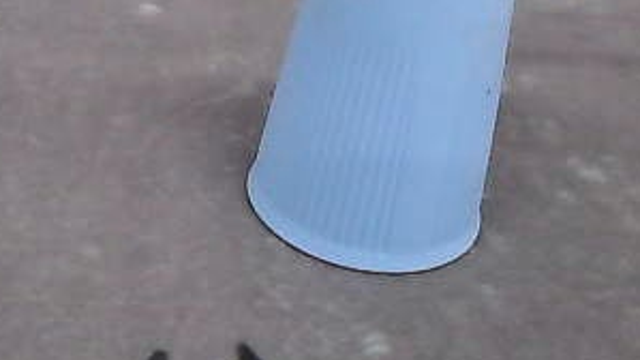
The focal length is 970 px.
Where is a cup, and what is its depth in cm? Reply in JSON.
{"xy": [371, 166], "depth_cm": 30.6}
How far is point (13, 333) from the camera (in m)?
0.285
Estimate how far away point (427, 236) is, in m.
0.321
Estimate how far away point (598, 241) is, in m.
0.350
